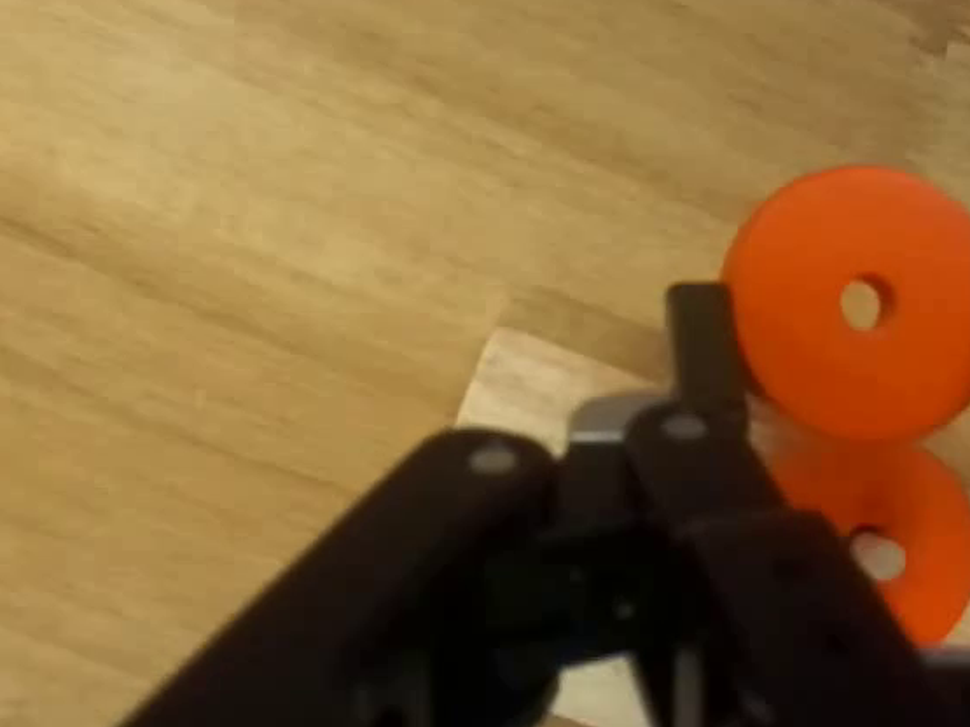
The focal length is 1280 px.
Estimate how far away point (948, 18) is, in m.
0.236
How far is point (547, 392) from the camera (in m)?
0.218
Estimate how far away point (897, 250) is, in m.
0.162
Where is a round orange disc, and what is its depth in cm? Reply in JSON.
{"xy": [862, 226], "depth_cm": 16.3}
